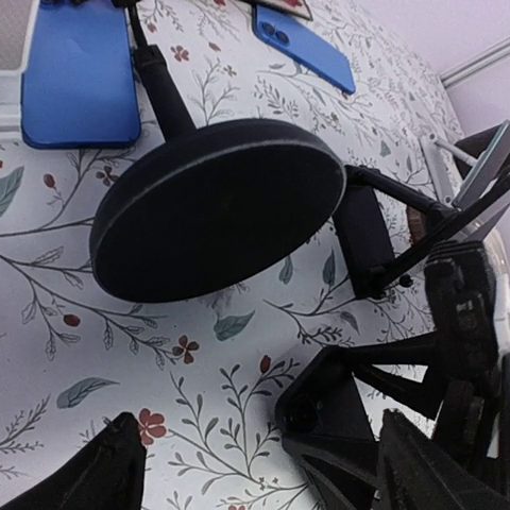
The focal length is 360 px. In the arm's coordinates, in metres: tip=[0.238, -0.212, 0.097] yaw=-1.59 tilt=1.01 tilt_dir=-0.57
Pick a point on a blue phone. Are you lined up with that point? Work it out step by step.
Blue phone: pixel (276, 29)
Where the gripper would land, going straight down: (141, 406)
Offset right in the picture ~ 0.086 m
Offset up in the picture ~ 0.341 m
Picture right, in the arm's axes = (cos(yaw), sin(yaw)) = (cos(-1.59), sin(-1.59)) = (-0.019, -1.000)
Picture up, in the arm's axes = (-sin(yaw), cos(yaw)) = (1.000, -0.019)
Move = offset right * picture right + offset up * picture up = 0.086 * (-0.019, -1.000) + 0.341 * (1.000, -0.019) = (0.339, -0.092) m
Target = tip + move = (0.238, -0.212) + (0.339, -0.092) = (0.577, -0.304) m
Length of the move = sqrt(0.339**2 + (-0.092)**2) = 0.351 m
Lined up (within 0.02 m)? 0.351 >= 0.02, so no
